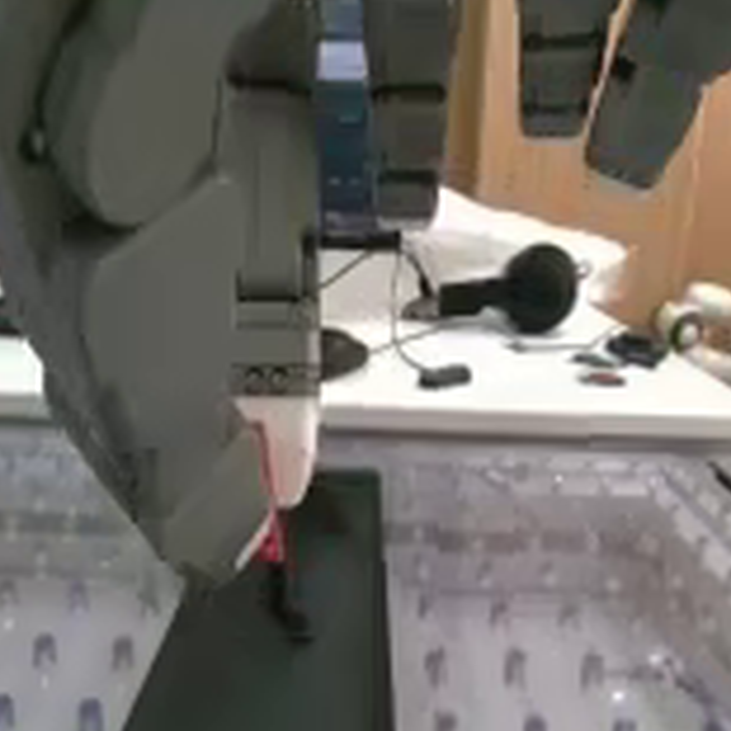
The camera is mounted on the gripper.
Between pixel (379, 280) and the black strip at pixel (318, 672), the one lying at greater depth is pixel (379, 280).
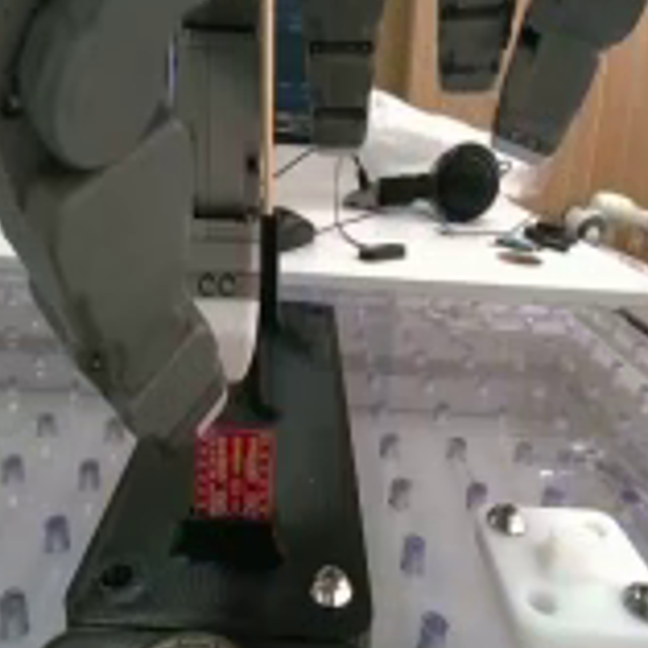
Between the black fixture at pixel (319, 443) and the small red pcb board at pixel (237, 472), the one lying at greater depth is the black fixture.
